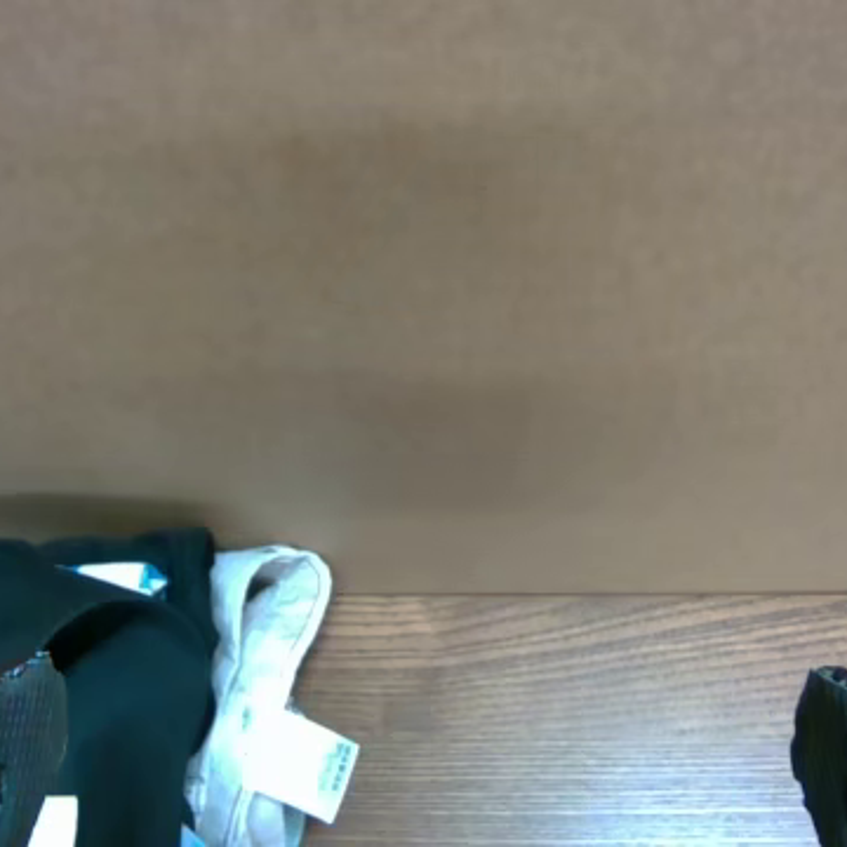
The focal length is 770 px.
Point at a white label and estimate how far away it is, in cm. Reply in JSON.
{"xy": [302, 756], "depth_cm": 36.3}
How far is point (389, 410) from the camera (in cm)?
28.4
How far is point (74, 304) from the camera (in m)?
0.23
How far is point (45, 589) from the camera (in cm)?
27.3
